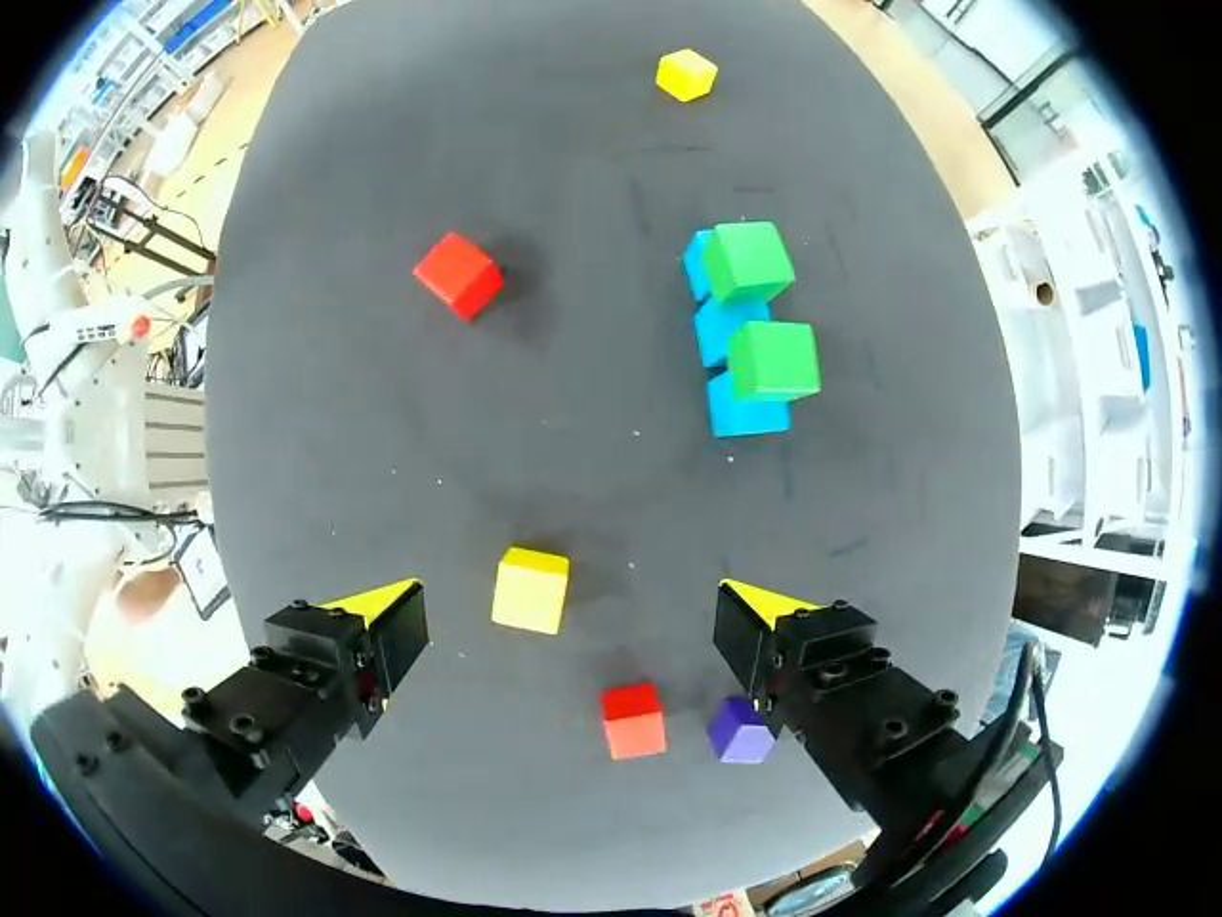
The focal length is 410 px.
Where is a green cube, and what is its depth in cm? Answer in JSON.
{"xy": [774, 358], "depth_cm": 14.5}
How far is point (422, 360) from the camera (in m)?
0.202
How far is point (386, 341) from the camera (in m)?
0.202
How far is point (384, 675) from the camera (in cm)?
7.7
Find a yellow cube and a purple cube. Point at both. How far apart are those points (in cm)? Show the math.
Yellow cube: pixel (531, 577), depth ~ 16.9 cm
Purple cube: pixel (739, 736), depth ~ 16.8 cm
Gap in the image plane ~ 15.0 cm
Depth gap = 16.9 - 16.8 = 0.1 cm
Distance = sqrt(gap in the image plane**2 + depth gap**2) = sqrt(15.0**2 + 0.1**2) = 15.0 cm
